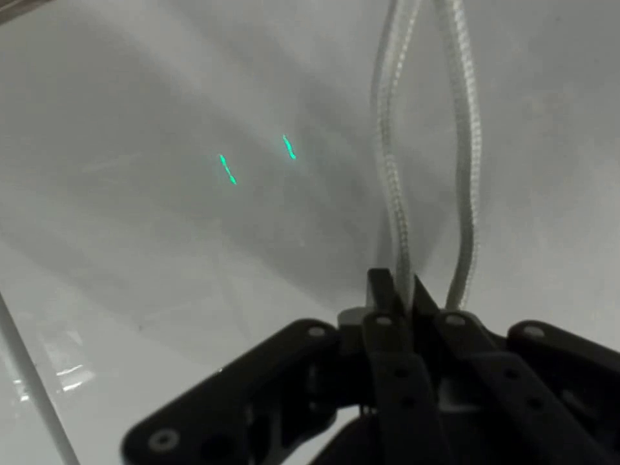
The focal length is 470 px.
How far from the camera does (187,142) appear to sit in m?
0.190

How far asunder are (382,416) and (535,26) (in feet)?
0.528

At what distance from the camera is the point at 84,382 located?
0.206 m

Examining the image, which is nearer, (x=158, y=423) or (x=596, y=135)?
(x=158, y=423)

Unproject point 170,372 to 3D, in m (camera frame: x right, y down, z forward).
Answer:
(-0.061, 0.061, 0.205)

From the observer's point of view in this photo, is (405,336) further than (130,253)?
No

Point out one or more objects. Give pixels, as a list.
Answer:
- strings [470,161]

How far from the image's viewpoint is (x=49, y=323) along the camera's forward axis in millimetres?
203

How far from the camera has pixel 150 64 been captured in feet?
0.614

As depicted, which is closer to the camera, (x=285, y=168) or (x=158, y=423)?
(x=158, y=423)

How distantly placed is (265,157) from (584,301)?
141 mm

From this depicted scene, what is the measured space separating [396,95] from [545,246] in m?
0.084

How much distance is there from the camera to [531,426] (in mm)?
81

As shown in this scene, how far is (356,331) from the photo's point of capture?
13.1 centimetres

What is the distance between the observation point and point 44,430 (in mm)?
210

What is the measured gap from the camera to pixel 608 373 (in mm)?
105

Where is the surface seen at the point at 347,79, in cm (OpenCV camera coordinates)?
(1.4, -5.9, 18.4)

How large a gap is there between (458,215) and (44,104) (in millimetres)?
172
